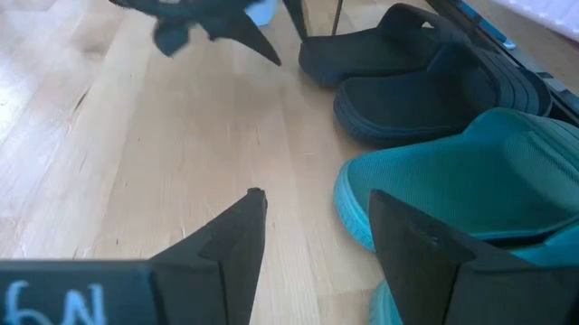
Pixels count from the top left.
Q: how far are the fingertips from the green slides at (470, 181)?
The straight-line distance between the gripper tips and the green slides at (470, 181) is 17.4 centimetres.
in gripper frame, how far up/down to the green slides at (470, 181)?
The TCP, moving up or down in gripper coordinates to center on the green slides at (470, 181), needs to go 3.7 centimetres down.
